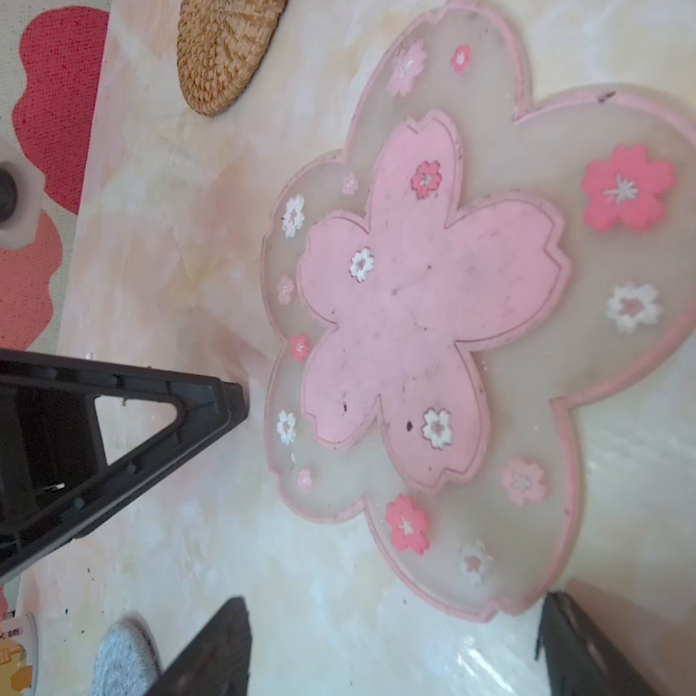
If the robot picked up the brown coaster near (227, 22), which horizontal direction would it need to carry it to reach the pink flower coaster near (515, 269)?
right
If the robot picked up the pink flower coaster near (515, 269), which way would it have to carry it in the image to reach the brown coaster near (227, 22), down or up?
up
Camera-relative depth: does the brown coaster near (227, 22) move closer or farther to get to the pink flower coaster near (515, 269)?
closer
